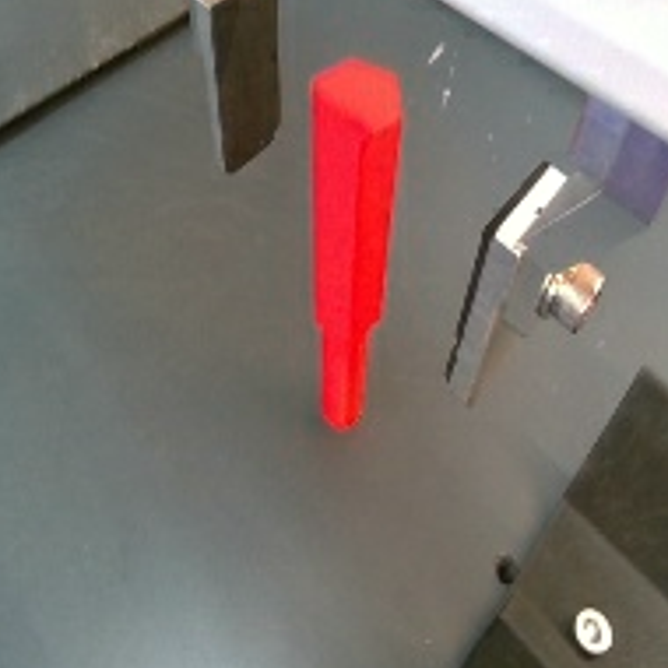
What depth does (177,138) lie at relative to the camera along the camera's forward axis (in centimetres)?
27.5

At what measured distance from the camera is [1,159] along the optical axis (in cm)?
26.4

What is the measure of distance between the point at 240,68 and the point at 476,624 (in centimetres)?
13.9

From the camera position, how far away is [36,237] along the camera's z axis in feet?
0.792

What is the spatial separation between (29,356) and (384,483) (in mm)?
143

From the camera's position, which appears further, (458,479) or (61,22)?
(61,22)

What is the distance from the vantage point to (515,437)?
0.203 meters

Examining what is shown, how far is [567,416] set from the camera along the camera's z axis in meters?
0.208

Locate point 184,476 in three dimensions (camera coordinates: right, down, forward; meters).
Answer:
(-0.053, 0.038, 0.191)

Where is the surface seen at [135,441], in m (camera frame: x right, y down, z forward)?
(-0.072, 0.029, 0.197)

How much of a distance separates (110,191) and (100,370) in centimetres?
7.8

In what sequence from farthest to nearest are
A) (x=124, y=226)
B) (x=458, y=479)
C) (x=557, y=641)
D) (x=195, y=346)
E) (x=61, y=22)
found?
(x=61, y=22) > (x=124, y=226) > (x=195, y=346) > (x=458, y=479) > (x=557, y=641)

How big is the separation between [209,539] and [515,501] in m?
0.105

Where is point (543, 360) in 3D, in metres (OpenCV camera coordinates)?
(0.082, 0.008, 0.220)

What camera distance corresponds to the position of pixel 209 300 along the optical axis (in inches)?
8.98

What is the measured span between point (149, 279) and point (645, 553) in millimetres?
198

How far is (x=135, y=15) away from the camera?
0.301 meters

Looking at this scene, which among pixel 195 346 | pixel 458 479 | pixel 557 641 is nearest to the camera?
pixel 557 641

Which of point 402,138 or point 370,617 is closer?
point 370,617

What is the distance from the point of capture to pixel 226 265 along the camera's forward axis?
0.237m

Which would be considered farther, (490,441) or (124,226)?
(124,226)

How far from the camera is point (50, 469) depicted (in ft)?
0.624

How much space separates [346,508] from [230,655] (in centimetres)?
5.2
